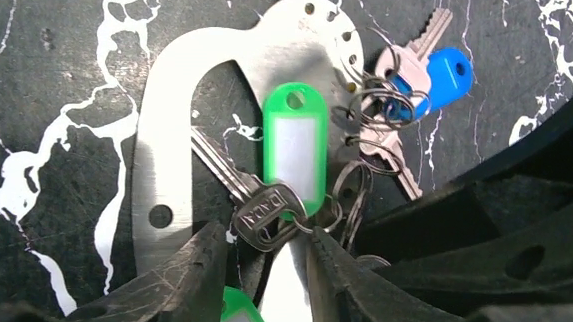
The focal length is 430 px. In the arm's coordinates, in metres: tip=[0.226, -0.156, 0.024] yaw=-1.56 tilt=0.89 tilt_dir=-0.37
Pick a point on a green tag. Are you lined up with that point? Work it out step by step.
Green tag: at (295, 109)
Spot straight below the gripper: (261, 233)
Gap right in the image ≈ 0.011 m
Gap up in the image ≈ 0.043 m
Image right, in the arm's axes = (cos(yaw), sin(yaw)) = (cos(-1.56), sin(-1.56)) = (0.011, -1.000)
Image up, in the arm's axes = (-sin(yaw), cos(yaw)) = (1.000, 0.011)
Move = gap right × image right + gap up × image up = 0.011 × (0.011, -1.000) + 0.043 × (1.000, 0.011) = (0.043, -0.011) m
Goal = tip + move = (0.226, -0.156) + (0.043, -0.011) = (0.269, -0.167) m
Length of the move = √(0.043² + (-0.011)²) = 0.044 m
Lined up (within 0.02 m)? 0.044 ≥ 0.02, so no
